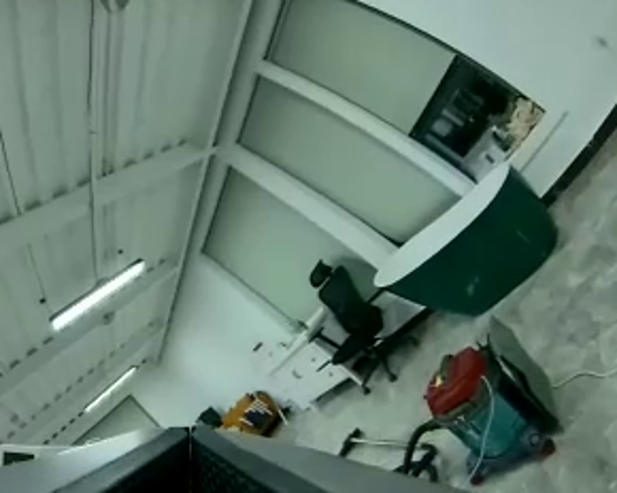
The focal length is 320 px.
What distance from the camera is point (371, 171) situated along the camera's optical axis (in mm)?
3060

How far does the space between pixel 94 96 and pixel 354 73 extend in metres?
2.101

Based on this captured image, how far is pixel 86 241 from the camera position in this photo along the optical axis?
248.5 cm

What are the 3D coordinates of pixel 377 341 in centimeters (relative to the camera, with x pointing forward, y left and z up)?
(334.9, -73.0, -94.3)

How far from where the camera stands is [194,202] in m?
3.730

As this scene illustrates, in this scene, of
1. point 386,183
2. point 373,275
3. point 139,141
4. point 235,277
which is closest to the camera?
point 139,141

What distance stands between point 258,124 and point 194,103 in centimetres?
70.4

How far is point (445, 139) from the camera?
8.995 feet

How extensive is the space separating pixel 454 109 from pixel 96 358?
17.525ft

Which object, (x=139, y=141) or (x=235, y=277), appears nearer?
(x=139, y=141)

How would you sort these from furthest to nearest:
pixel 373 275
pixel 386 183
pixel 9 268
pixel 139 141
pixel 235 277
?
1. pixel 235 277
2. pixel 373 275
3. pixel 386 183
4. pixel 139 141
5. pixel 9 268

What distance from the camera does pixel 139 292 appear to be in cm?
376.3

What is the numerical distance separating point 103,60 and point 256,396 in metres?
4.882

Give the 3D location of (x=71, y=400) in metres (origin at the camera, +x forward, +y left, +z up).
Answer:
(3.621, 3.447, -2.400)

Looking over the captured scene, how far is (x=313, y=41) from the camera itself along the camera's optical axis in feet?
8.931

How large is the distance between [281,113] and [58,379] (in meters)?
4.453

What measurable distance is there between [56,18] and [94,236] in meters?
1.709

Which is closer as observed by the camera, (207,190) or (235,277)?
(207,190)

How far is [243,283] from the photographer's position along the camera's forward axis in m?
4.429

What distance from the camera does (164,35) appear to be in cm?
205.7

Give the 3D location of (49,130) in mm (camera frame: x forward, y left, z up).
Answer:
(1586, 1606, 825)

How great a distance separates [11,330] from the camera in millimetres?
2080

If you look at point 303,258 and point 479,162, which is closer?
point 479,162
